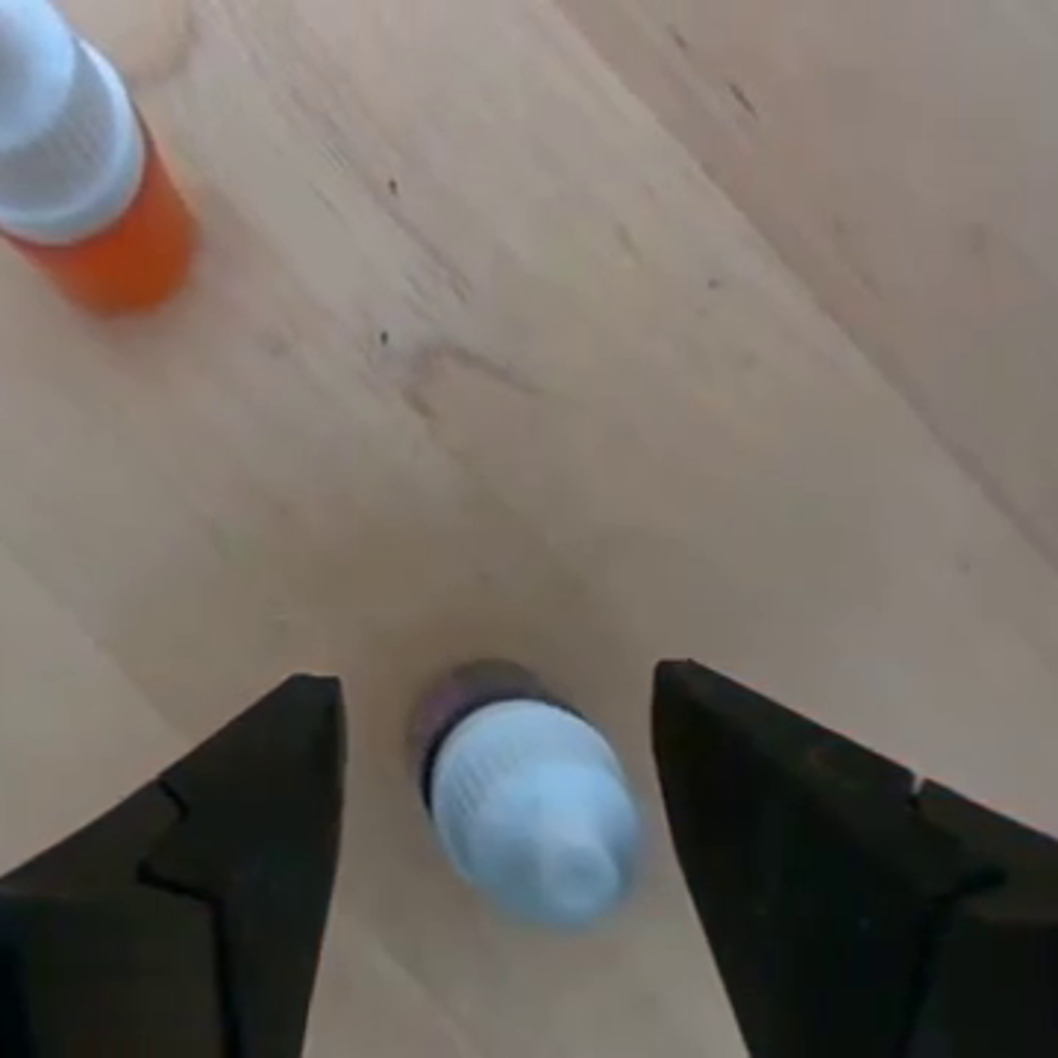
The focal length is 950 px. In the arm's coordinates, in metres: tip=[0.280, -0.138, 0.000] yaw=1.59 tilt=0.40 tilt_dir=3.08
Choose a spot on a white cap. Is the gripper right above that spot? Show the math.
White cap: at (533, 803)
Where the gripper would land: (500, 694)
Error right in the image ≈ -0.002 m
Error up in the image ≈ -0.004 m
Image right, in the arm's axes = (cos(yaw), sin(yaw)) = (cos(1.59), sin(1.59)) = (-0.019, 1.000)
Image up, in the arm's axes = (-sin(yaw), cos(yaw)) = (-1.000, -0.019)
Move = error right · image right + error up · image up = -0.002 · (-0.019, 1.000) + (-0.004) · (-1.000, -0.019) = (0.004, -0.002) m
Goal = tip + move = (0.280, -0.138) + (0.004, -0.002) = (0.284, -0.140) m
Distance to move = √(0.004² + (-0.002)²) = 0.004 m
Lined up (within 0.02 m)? 0.004 < 0.02, so yes
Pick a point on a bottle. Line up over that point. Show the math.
Bottle: at (16, 101)
Where the gripper would land: (500, 694)
Error right in the image ≈ -0.042 m
Error up in the image ≈ 0.050 m
Image right, in the arm's axes = (cos(yaw), sin(yaw)) = (cos(1.59), sin(1.59)) = (-0.019, 1.000)
Image up, in the arm's axes = (-sin(yaw), cos(yaw)) = (-1.000, -0.019)
Move = error right · image right + error up · image up = -0.042 · (-0.019, 1.000) + 0.050 · (-1.000, -0.019) = (-0.049, -0.043) m
Goal = tip + move = (0.280, -0.138) + (-0.049, -0.043) = (0.231, -0.181) m
Distance to move = √((-0.049)² + (-0.043)²) = 0.065 m
Lined up to begin with (within 0.02 m)? 0.065 ≥ 0.02, so no
